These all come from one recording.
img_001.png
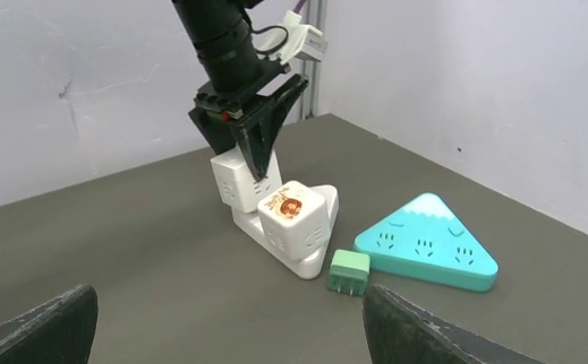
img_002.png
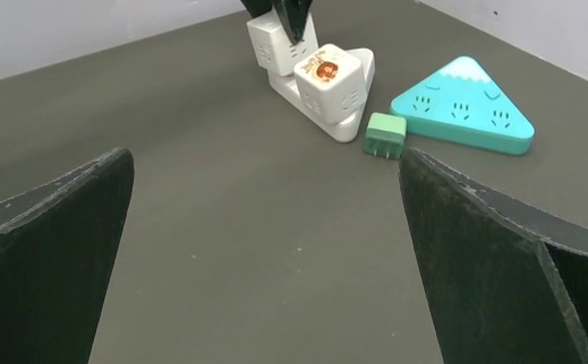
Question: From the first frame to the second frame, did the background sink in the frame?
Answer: no

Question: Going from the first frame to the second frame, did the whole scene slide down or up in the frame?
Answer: up

